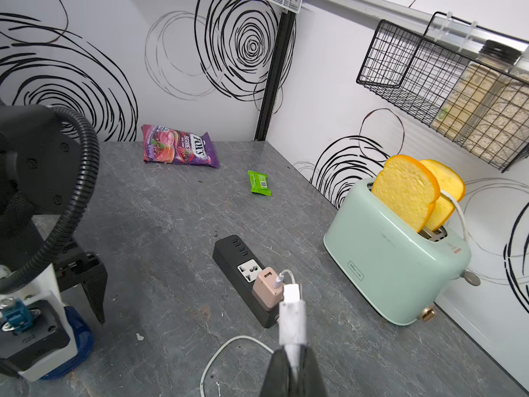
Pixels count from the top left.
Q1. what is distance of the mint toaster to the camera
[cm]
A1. Roughly 39.8 cm.

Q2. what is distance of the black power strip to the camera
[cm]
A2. Roughly 40.9 cm.

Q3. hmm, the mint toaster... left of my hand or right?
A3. Right.

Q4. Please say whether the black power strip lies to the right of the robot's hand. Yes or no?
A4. No.

